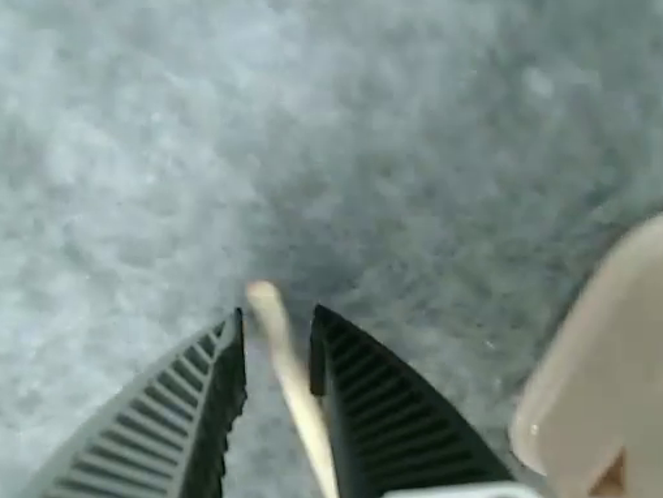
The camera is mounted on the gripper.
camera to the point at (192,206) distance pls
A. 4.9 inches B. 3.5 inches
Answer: A
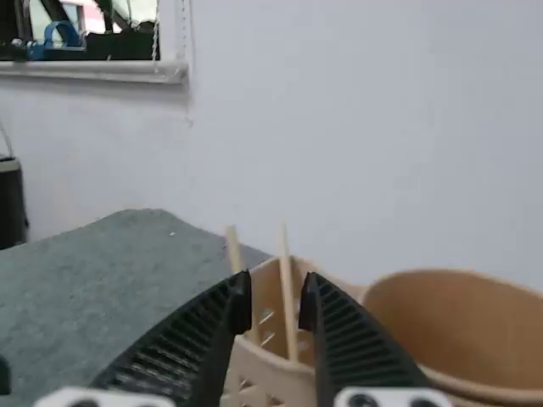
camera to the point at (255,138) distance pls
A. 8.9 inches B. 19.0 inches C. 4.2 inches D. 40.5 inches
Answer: B
